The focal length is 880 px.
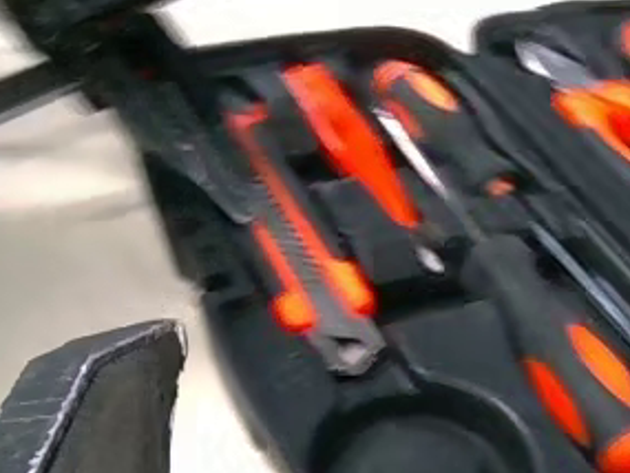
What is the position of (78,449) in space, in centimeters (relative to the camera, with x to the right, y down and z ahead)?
(-1.8, 1.7, 6.9)

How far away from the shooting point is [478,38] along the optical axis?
0.40 meters

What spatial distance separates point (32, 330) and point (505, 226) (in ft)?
0.52

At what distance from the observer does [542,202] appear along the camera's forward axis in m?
0.31

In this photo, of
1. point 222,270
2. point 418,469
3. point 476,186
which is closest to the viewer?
point 418,469

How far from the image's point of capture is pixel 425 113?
0.35 meters

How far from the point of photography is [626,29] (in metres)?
0.40

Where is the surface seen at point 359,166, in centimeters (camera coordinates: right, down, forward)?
(1.6, -2.5, 31.9)

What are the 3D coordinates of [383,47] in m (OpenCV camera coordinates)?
(0.030, -0.081, 0.387)

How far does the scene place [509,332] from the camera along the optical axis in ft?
0.85

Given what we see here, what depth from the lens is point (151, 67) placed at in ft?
1.11

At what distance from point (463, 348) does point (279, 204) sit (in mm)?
81

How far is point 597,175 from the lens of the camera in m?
0.31

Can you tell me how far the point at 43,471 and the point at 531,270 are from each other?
230 millimetres

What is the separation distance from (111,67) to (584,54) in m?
0.20

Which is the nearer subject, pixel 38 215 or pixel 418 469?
pixel 418 469

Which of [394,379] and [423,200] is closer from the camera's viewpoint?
[394,379]

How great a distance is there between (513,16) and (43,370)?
0.38 metres

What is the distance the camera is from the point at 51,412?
7.0 centimetres

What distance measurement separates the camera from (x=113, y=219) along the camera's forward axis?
320 mm

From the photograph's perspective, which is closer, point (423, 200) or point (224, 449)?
point (224, 449)

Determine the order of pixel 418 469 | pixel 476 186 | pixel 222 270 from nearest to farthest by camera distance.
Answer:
pixel 418 469 → pixel 222 270 → pixel 476 186
